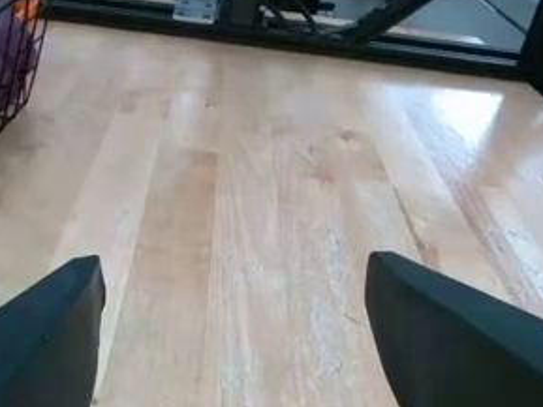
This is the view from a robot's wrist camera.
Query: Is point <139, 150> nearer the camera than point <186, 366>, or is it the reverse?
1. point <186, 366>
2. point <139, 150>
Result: 1
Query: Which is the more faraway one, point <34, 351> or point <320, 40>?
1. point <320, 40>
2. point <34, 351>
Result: 1
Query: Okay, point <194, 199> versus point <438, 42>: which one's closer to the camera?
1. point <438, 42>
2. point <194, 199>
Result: 2
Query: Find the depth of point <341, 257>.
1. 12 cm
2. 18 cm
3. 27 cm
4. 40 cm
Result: 4
